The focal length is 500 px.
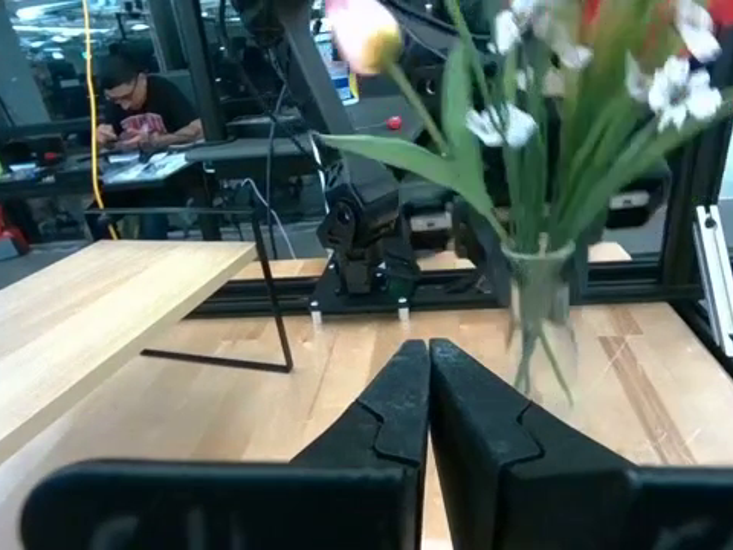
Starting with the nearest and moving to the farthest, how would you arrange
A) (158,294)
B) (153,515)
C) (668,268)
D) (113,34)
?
(153,515), (158,294), (668,268), (113,34)

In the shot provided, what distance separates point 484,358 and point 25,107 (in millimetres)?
3889

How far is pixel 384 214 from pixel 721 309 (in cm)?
35.1

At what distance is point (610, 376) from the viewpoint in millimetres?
460

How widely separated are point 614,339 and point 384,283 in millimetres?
268

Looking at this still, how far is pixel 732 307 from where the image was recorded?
1.555 ft

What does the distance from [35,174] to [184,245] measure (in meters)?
1.900

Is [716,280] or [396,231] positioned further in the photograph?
[396,231]

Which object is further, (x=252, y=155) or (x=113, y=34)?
(x=113, y=34)

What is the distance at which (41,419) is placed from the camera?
0.872ft

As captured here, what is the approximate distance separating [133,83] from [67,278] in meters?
2.349

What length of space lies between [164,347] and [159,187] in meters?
1.369

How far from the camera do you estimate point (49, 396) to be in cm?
27.5

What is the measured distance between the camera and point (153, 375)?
21.61 inches

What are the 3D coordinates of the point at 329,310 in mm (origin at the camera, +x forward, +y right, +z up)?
(607, -46, -44)

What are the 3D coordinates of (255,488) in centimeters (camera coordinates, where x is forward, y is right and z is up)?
(3.4, -0.8, -1.5)

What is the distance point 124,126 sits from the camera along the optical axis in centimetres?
247.3

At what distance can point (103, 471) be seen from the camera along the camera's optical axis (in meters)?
0.036

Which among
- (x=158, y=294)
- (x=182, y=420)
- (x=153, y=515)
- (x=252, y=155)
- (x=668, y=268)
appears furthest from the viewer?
(x=252, y=155)

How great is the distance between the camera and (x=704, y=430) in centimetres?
38.8

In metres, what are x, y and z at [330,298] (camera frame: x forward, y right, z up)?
(0.620, -0.045, -0.030)

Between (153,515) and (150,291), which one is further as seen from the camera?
(150,291)

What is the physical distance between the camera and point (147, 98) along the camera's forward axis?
2498 mm
